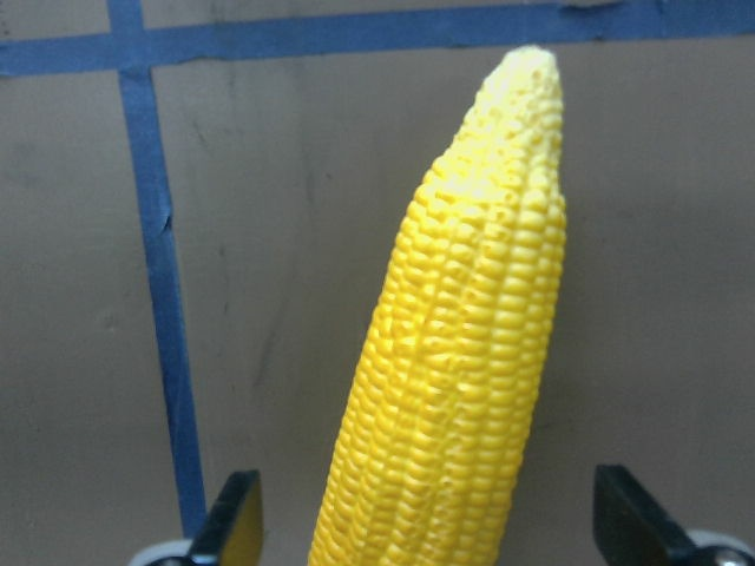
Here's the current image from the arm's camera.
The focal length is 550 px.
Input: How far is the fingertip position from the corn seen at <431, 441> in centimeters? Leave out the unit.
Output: 4
